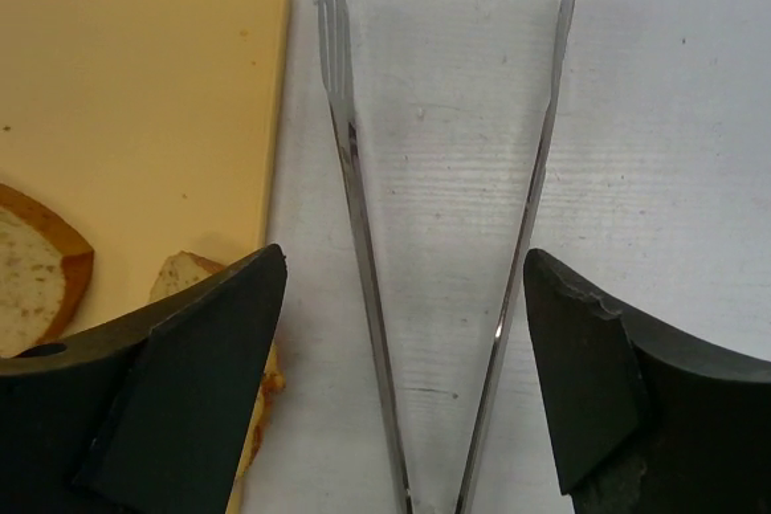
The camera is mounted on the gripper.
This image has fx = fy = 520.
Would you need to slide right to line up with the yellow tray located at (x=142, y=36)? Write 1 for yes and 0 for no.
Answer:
0
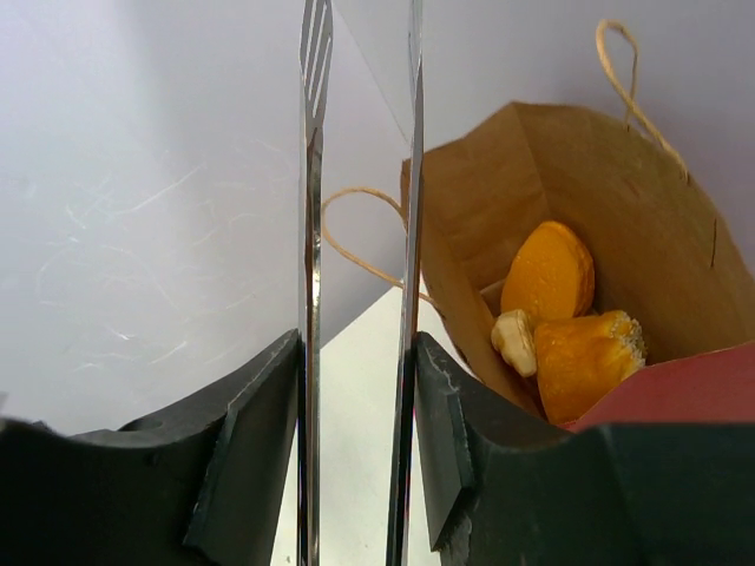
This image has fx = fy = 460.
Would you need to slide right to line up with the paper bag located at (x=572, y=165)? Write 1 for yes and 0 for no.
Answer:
1
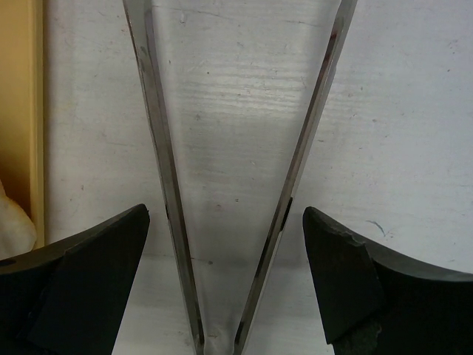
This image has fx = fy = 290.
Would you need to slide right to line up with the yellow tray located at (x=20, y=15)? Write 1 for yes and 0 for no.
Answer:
0
